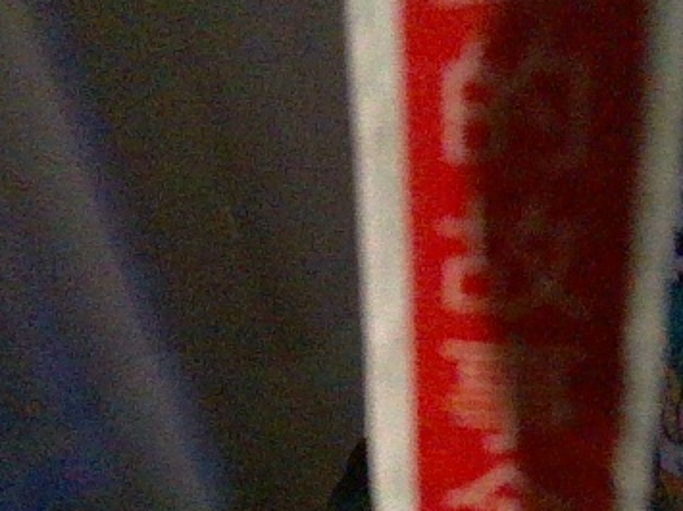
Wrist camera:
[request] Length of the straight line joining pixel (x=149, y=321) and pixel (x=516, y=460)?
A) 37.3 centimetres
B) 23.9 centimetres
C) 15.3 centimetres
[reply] A)
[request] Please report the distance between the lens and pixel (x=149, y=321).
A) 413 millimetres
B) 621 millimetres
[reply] A)
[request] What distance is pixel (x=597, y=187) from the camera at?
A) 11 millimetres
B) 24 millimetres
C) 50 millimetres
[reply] C)
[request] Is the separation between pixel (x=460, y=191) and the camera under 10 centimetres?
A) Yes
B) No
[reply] A)
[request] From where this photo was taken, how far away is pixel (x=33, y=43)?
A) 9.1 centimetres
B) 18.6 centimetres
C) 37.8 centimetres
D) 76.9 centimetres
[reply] C)
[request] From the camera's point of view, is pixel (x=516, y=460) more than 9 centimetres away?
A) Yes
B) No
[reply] B)
